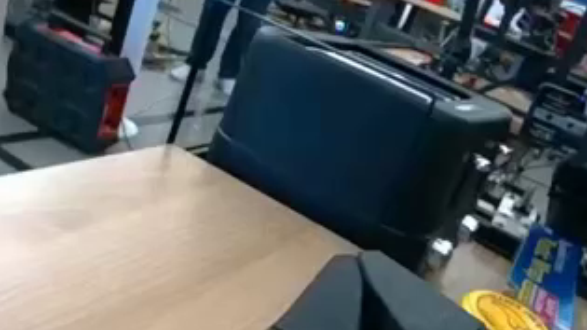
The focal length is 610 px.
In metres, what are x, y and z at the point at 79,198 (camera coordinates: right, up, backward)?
(-0.137, -0.022, -0.385)

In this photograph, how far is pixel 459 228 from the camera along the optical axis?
58.6cm

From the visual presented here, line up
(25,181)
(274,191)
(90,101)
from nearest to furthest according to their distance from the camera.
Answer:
1. (25,181)
2. (274,191)
3. (90,101)

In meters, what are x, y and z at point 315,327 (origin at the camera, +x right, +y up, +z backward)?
(0.003, -0.020, -0.074)

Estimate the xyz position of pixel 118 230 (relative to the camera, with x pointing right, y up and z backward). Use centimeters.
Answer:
(-10.7, -4.0, -36.7)

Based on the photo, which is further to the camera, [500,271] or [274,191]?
[500,271]

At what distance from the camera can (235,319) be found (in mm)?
324

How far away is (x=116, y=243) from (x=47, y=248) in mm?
41

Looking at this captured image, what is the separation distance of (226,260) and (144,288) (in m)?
0.067

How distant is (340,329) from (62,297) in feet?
0.827

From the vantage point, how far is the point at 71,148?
8.721 ft

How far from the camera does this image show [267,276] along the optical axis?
1.227 feet

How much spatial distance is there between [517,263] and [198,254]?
0.273m

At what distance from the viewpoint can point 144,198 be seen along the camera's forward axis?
414 millimetres

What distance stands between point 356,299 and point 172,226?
0.323 meters

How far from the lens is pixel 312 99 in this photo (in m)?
0.513

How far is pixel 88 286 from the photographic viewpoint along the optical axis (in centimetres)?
30.7

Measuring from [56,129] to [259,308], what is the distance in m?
2.581

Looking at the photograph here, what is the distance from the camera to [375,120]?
48.5 cm

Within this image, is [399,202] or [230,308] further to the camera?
[399,202]

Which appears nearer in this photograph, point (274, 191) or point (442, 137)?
point (442, 137)

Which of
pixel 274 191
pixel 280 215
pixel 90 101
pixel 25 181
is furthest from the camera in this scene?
pixel 90 101

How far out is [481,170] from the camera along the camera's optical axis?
22.09 inches
